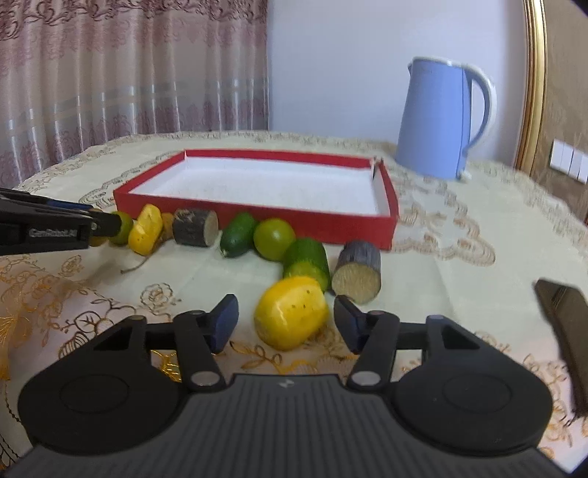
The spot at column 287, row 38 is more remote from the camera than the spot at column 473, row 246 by 90 cm.
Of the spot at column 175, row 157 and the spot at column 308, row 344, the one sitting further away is the spot at column 175, row 157.
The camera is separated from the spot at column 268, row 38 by 120 cm.
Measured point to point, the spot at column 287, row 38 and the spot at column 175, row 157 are 117 cm apart.
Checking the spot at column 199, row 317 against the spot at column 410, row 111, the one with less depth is the spot at column 199, row 317.
